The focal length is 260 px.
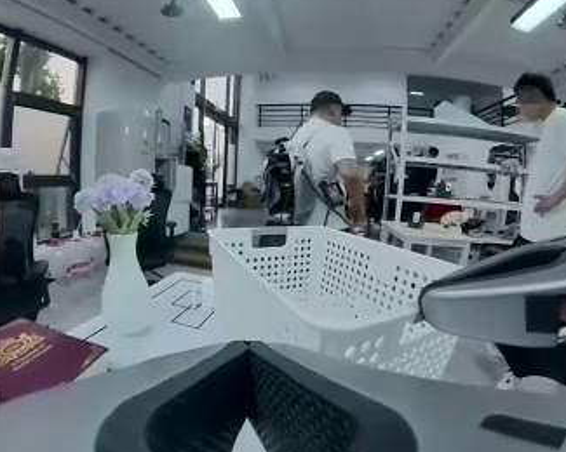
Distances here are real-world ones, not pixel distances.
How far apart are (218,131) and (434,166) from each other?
3743 millimetres

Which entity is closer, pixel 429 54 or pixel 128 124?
pixel 128 124

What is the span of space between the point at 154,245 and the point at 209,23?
2.53 metres

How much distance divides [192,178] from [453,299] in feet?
12.87

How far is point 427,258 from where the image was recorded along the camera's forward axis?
14.06 inches

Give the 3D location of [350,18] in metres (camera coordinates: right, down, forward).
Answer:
(0.789, -2.188, 2.345)

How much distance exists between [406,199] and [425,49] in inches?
79.81

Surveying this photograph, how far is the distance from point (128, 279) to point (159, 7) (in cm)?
296.3

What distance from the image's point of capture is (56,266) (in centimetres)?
184.4

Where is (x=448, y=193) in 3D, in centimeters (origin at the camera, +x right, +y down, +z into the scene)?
(184.3, -34.0, 273.6)

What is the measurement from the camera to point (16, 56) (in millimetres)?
1442

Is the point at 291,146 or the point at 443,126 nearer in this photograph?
the point at 291,146

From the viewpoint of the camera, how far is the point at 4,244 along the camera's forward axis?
1039 mm

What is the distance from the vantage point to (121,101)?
2.75m

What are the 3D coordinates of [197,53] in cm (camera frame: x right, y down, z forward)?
(-113.4, -243.8, 312.0)

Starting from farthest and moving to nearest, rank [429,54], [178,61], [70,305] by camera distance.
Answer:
[178,61]
[429,54]
[70,305]

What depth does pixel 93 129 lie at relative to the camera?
2417 mm

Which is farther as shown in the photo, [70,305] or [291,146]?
[70,305]

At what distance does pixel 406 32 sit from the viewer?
8.230 ft

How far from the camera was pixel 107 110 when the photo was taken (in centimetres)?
234.5

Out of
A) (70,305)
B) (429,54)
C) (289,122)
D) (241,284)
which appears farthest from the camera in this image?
(289,122)

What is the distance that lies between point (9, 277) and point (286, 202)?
1761 mm

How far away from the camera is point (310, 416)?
0.07 metres
